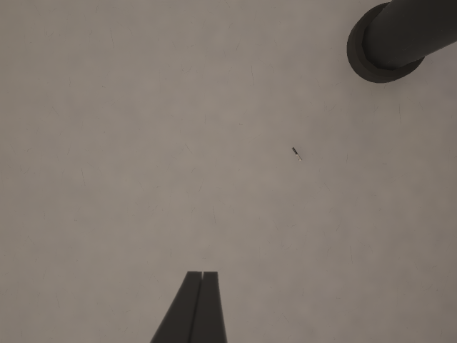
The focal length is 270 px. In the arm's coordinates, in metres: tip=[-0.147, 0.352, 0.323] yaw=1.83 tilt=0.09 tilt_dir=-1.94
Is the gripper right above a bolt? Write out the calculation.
Bolt: at (297, 154)
Spot straight below the gripper: (235, 183)
Error right in the picture ~ 0.083 m
Error up in the picture ~ 0.042 m
Picture right, in the arm's axes = (cos(yaw), sin(yaw)) = (cos(1.83), sin(1.83)) = (-0.256, 0.967)
Picture up, in the arm's axes = (-sin(yaw), cos(yaw)) = (-0.967, -0.256)
Move = error right * picture right + error up * picture up = 0.083 * (-0.256, 0.967) + 0.042 * (-0.967, -0.256) = (-0.062, 0.070) m
New position = tip + move = (-0.147, 0.352) + (-0.062, 0.070) = (-0.209, 0.422) m
Length of the move = sqrt((-0.062)**2 + 0.070**2) = 0.094 m
Lined up (within 0.02 m)? 0.094 >= 0.02, so no
